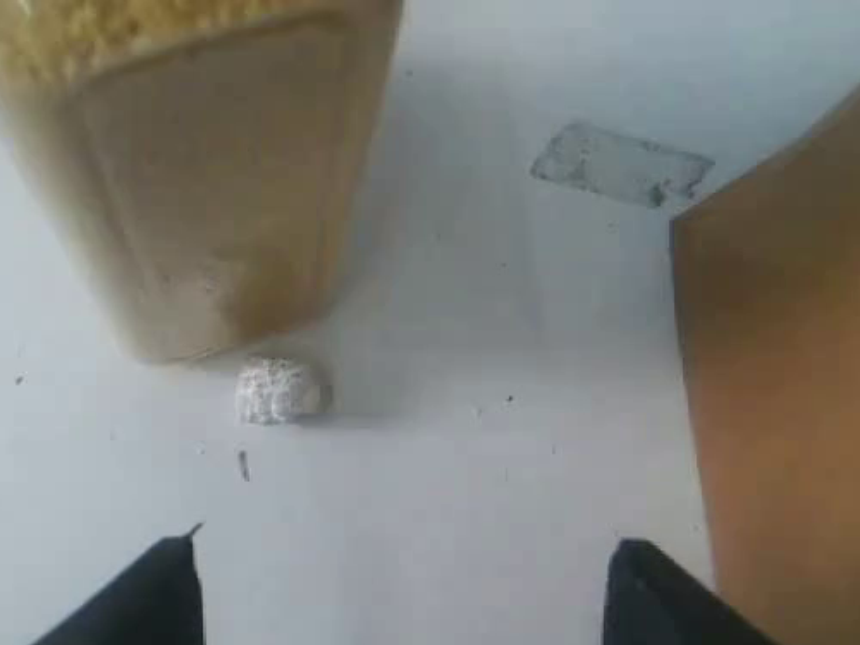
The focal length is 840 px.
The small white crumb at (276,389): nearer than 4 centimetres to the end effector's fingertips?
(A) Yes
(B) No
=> (B) No
